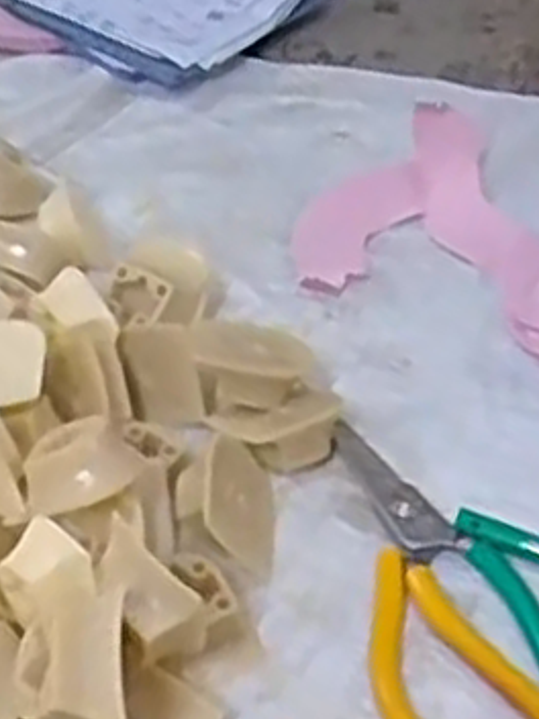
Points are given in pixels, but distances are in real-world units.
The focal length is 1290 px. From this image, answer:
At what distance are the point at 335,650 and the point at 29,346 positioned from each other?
162 mm

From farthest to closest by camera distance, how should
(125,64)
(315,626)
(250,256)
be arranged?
(125,64) → (250,256) → (315,626)

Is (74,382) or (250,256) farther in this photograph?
(250,256)

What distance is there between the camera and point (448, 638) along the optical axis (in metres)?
0.471

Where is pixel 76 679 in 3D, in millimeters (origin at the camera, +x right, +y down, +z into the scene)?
(-58, 93, 397)

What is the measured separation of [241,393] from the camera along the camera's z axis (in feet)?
1.710

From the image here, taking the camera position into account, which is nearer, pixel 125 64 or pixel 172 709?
pixel 172 709

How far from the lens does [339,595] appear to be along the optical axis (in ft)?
1.612

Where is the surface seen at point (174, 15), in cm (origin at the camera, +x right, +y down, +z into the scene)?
(-5.7, -21.0, 77.2)

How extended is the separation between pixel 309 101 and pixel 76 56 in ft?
0.469

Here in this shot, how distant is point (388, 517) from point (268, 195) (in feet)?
0.707

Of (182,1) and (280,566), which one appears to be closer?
(280,566)

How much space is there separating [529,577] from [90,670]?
17.1 centimetres

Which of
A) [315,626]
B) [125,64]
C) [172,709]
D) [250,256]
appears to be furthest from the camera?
[125,64]

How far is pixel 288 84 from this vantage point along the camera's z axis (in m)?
0.739

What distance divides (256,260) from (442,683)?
0.225m

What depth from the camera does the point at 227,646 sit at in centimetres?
46.4

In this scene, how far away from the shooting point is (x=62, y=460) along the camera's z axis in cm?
46.4

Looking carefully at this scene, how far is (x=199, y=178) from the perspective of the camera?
667mm

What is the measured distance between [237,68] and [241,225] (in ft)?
0.537

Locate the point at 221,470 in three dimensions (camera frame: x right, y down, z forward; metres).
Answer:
(-0.018, 0.041, 0.494)

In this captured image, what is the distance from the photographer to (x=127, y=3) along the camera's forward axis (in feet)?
2.556

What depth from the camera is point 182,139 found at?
2.290 ft
